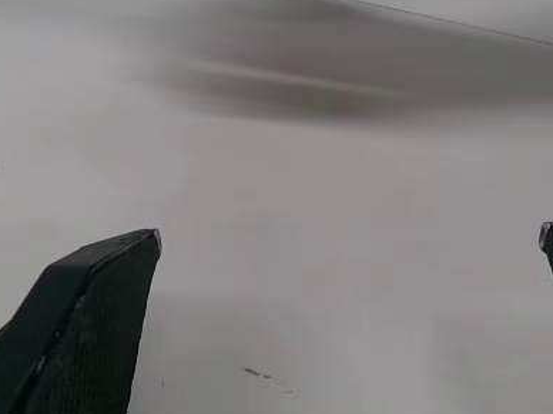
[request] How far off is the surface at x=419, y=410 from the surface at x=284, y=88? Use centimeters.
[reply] 12.4 centimetres
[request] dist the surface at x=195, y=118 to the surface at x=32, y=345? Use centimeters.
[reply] 12.9 centimetres
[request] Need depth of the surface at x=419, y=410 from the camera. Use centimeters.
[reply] 12.3 centimetres
